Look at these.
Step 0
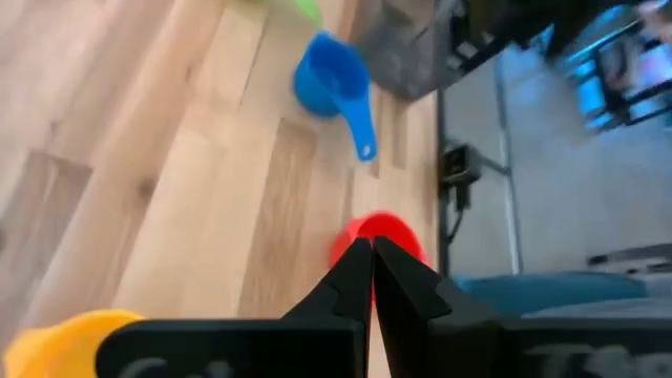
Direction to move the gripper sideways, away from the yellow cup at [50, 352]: right.
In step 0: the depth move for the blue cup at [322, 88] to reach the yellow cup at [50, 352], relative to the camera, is closer
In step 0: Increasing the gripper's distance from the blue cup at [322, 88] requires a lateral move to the right.
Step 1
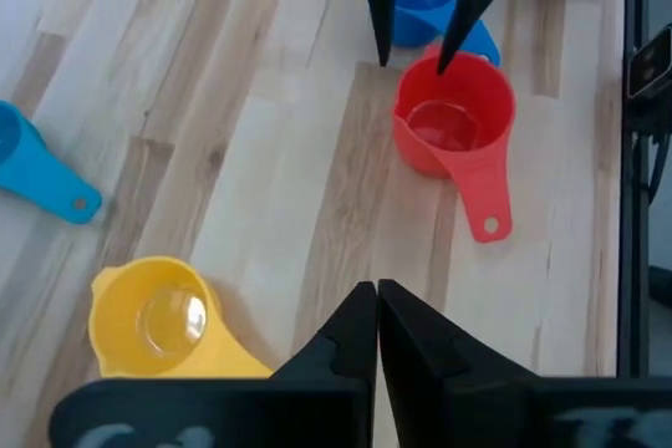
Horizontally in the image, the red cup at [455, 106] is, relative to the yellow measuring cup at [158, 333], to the right.
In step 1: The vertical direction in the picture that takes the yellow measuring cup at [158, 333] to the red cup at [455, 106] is up.
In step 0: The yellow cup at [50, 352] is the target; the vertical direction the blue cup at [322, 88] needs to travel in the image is down.
